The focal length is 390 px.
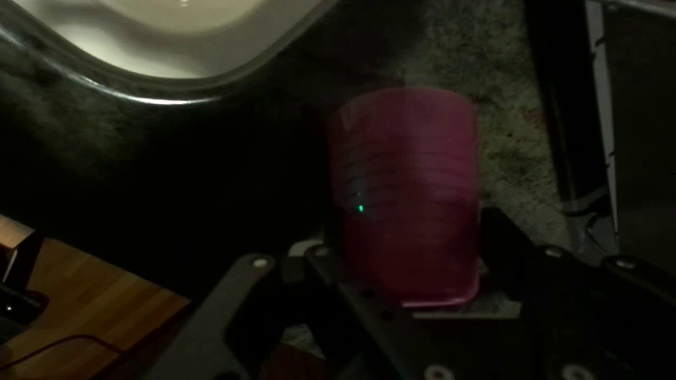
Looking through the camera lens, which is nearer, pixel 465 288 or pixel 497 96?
pixel 465 288

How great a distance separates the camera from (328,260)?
0.395ft

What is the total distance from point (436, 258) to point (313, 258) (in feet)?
0.16

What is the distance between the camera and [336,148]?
0.17m

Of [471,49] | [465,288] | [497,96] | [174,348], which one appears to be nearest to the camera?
[174,348]

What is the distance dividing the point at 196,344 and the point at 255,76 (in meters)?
0.14

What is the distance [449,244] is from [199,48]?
0.15 meters

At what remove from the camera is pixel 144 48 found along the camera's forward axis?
18.7 centimetres

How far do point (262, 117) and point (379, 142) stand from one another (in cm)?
8.3

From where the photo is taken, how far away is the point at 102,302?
145.7 centimetres

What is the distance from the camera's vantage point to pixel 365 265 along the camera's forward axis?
0.481 ft

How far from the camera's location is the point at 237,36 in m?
0.20

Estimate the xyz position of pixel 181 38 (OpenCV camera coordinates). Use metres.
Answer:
(-0.078, -0.076, 0.191)

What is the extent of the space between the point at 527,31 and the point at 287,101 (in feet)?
0.47

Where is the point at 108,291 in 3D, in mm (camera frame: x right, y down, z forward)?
(-857, 367, 1428)

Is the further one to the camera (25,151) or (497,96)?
(497,96)

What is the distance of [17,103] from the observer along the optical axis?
17.0cm

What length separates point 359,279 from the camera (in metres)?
0.10

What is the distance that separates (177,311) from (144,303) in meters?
0.13

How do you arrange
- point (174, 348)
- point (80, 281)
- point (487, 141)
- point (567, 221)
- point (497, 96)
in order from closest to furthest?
point (174, 348) < point (497, 96) < point (487, 141) < point (567, 221) < point (80, 281)

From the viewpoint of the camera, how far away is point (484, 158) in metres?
0.27

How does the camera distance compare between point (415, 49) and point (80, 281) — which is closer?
point (415, 49)

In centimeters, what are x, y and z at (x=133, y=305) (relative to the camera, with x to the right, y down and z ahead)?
(-80.3, 44.2, 150.5)
